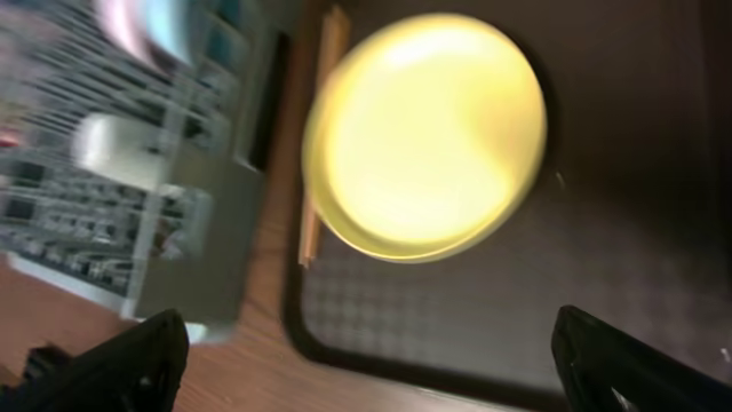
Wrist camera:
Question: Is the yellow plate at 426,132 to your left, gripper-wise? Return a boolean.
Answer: False

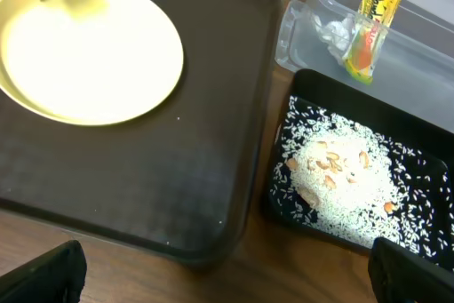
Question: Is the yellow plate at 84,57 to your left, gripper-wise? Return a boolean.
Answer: True

